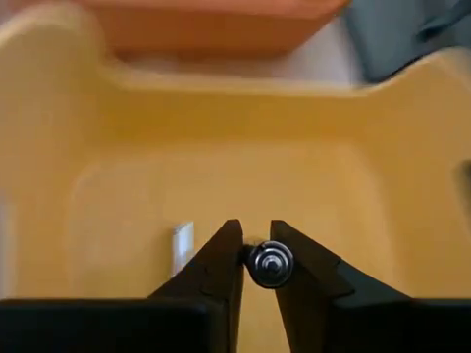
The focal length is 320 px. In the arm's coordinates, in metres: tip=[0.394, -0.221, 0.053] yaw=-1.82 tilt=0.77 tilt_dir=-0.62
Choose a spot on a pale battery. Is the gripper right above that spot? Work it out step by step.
Pale battery: pixel (182, 244)
Where the gripper would land: (210, 255)
Error right in the picture ~ -0.015 m
Error up in the picture ~ 0.006 m
Picture right, in the arm's axes = (cos(yaw), sin(yaw)) = (cos(-1.82), sin(-1.82)) = (-0.247, -0.969)
Picture up, in the arm's axes = (-sin(yaw), cos(yaw)) = (0.969, -0.247)
Move = error right * picture right + error up * picture up = -0.015 * (-0.247, -0.969) + 0.006 * (0.969, -0.247) = (0.010, 0.013) m
Target = tip + move = (0.394, -0.221) + (0.010, 0.013) = (0.404, -0.208) m
Distance to move = sqrt(0.010**2 + 0.013**2) = 0.016 m
Lined up (within 0.02 m)? 0.016 < 0.02, so yes
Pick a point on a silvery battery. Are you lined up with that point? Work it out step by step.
Silvery battery: pixel (270, 264)
Where the gripper would land: (210, 255)
Error right in the picture ~ -0.009 m, after correcting for the viewing angle (in raw pixels, the point is right of the landing spot)
Error up in the picture ~ -0.013 m
Picture right, in the arm's axes = (cos(yaw), sin(yaw)) = (cos(-1.82), sin(-1.82)) = (-0.247, -0.969)
Picture up, in the arm's axes = (-sin(yaw), cos(yaw)) = (0.969, -0.247)
Move = error right * picture right + error up * picture up = -0.009 * (-0.247, -0.969) + (-0.013) * (0.969, -0.247) = (-0.010, 0.012) m
Target = tip + move = (0.394, -0.221) + (-0.010, 0.012) = (0.384, -0.209) m
Distance to move = sqrt((-0.010)**2 + 0.012**2) = 0.016 m
Lined up (within 0.02 m)? 0.016 < 0.02, so yes
